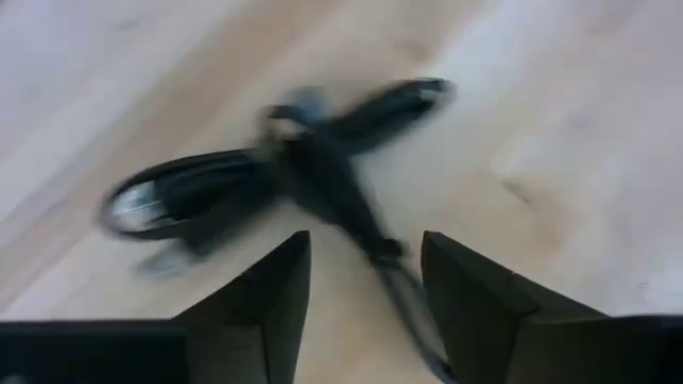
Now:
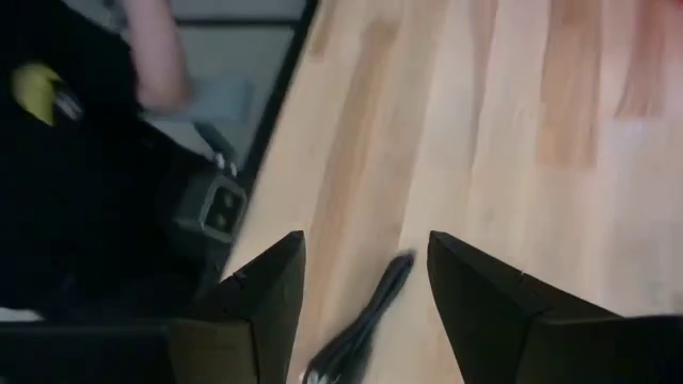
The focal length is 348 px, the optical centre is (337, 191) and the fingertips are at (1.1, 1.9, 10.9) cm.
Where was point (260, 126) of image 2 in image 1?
out of view
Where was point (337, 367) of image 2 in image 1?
[186, 201]
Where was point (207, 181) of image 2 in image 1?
out of view
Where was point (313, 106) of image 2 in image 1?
out of view
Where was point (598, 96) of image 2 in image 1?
out of view
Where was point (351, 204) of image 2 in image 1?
out of view
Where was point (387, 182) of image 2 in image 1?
out of view
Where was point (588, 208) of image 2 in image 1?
out of view
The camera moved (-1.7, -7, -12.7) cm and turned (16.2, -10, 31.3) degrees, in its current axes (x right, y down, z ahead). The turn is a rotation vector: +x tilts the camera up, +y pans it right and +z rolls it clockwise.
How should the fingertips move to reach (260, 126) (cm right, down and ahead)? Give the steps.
In image 1: out of view, so can't triangulate
Estimated depth: about 34.0 cm
Right of the camera = (x - centre x) * depth / focal length = (260 - 337) * 34.0 / 348 = -7.5 cm
Down from the camera = (y - centre y) * depth / focal length = (126 - 191) * 34.0 / 348 = -6.4 cm
From the fingertips = (right, down, depth) - fingertips = (-7.5, -6.4, 34.0) - (1.1, 1.9, 10.9) = (-8.6, -8.3, 23.1) cm
Between the fingers? no
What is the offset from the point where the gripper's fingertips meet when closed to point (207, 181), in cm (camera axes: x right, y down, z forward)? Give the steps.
In image 1: out of view, so can't triangulate
Estimated depth: about 29.0 cm
Right of the camera = (x - centre x) * depth / focal length = (207 - 337) * 29.0 / 348 = -10.8 cm
Down from the camera = (y - centre y) * depth / focal length = (181 - 191) * 29.0 / 348 = -0.8 cm
From the fingertips = (right, down, depth) - fingertips = (-10.8, -0.8, 29.0) - (1.1, 1.9, 10.9) = (-11.9, -2.7, 18.1) cm
Between the fingers? no
